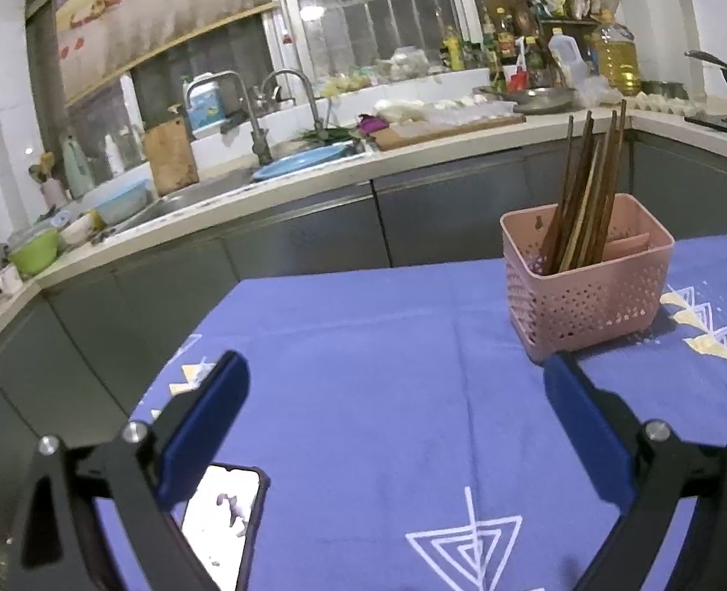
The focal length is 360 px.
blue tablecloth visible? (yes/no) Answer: yes
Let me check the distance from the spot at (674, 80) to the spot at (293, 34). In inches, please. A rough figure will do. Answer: 58 inches
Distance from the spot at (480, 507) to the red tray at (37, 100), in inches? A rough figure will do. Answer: I don't see a red tray.
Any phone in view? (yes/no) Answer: yes
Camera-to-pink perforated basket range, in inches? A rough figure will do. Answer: 11 inches
